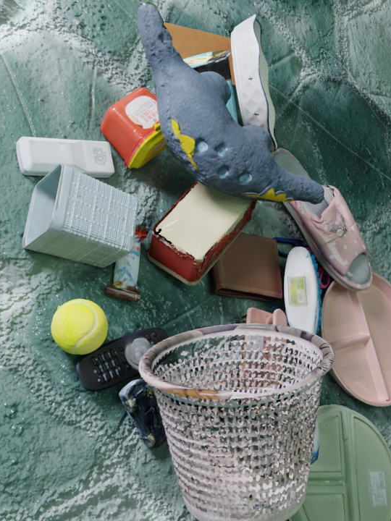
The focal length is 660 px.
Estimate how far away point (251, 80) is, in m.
1.00
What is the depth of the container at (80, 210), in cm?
81.8
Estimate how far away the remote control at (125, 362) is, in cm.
82.9
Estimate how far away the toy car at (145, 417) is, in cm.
81.9
